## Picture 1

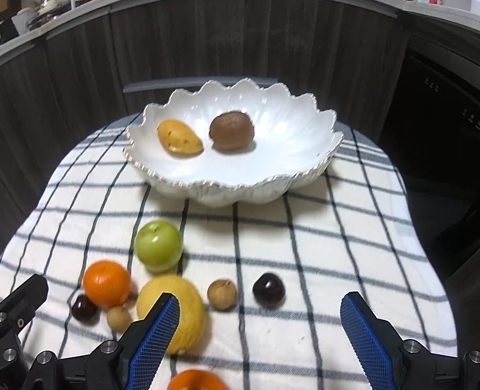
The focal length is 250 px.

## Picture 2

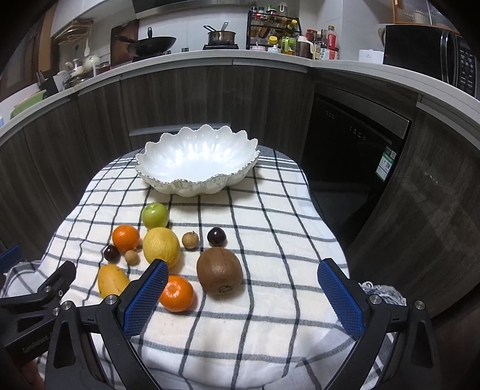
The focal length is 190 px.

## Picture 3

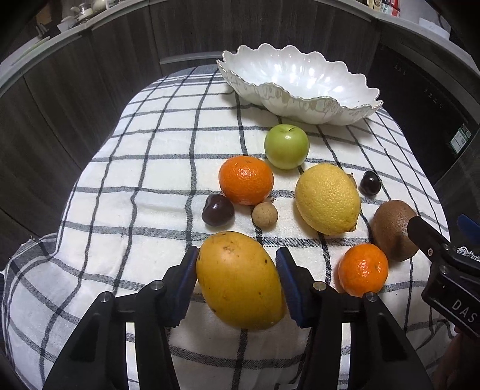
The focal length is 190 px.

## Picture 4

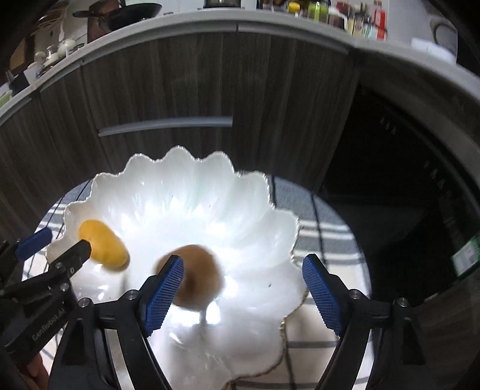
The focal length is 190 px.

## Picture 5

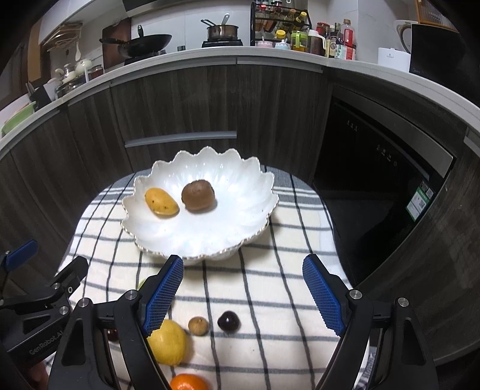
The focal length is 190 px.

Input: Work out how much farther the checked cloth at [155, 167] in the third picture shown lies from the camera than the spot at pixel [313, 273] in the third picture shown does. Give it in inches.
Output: 2.3 in
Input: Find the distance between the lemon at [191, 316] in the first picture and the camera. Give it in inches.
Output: 6.2 in
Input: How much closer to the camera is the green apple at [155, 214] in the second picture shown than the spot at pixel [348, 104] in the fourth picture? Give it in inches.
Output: 8.7 in
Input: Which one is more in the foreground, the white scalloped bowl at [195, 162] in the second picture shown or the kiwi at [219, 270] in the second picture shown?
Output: the kiwi
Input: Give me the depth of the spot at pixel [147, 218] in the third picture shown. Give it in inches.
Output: 6.5 in
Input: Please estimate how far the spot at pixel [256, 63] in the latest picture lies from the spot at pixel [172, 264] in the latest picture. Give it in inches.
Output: 30.0 in
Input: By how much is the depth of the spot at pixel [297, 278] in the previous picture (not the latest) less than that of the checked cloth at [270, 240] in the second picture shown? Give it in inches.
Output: 6.2 in
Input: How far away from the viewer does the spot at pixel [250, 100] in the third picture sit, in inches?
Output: 8.9 in
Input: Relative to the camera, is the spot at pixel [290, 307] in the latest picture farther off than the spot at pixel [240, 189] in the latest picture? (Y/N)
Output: N
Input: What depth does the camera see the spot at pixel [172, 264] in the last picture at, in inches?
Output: 3.8 in
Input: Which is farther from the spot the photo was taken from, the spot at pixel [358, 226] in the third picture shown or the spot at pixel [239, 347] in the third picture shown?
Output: the spot at pixel [358, 226] in the third picture shown
